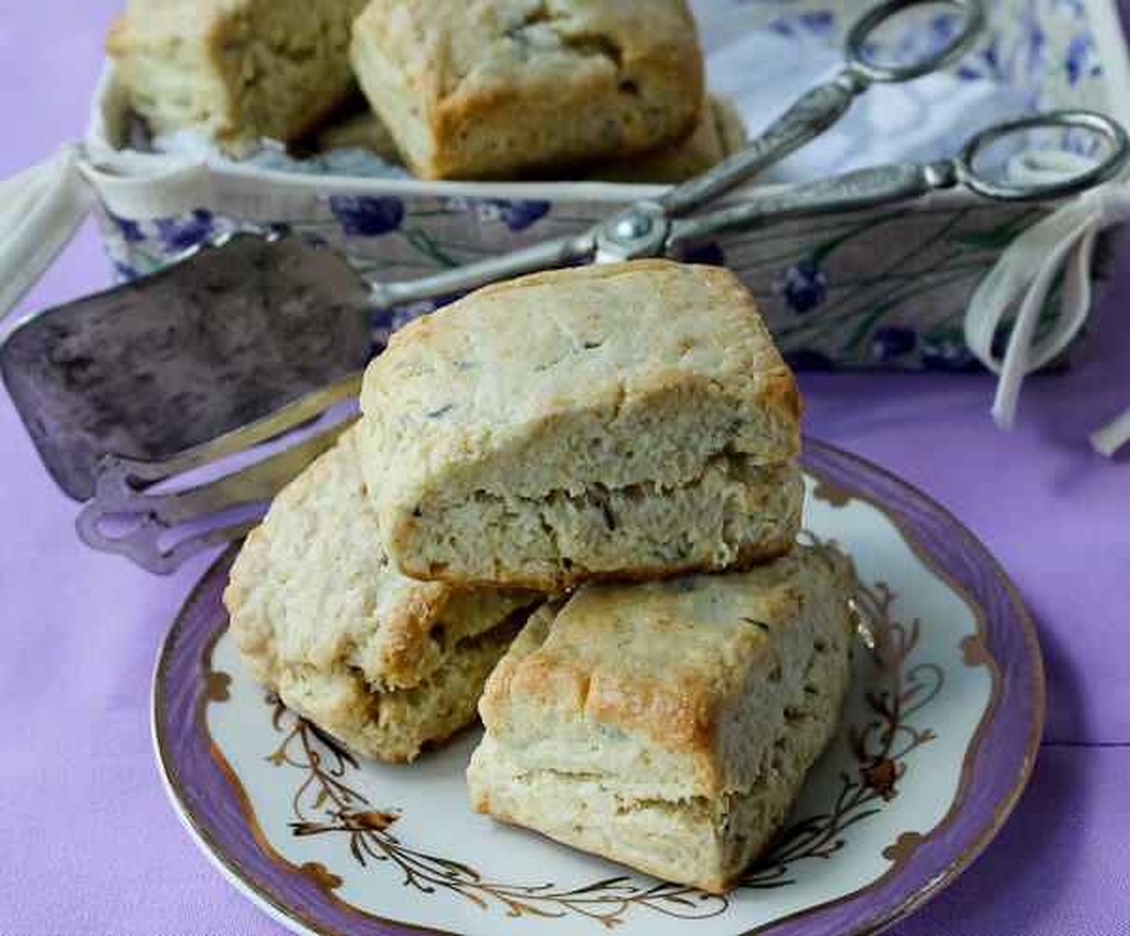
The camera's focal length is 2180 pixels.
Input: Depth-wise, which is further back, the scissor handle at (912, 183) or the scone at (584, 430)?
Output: The farther one is the scissor handle.
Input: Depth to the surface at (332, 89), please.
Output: I'd estimate 50.1 centimeters.
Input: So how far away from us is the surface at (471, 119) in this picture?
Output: Maybe 45.5 centimeters.
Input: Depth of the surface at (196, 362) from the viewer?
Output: The depth is 43.7 centimeters.
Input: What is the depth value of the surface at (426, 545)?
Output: Roughly 34.4 centimeters.
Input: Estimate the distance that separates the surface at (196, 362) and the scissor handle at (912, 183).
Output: About 14.9 centimeters, straight-line.
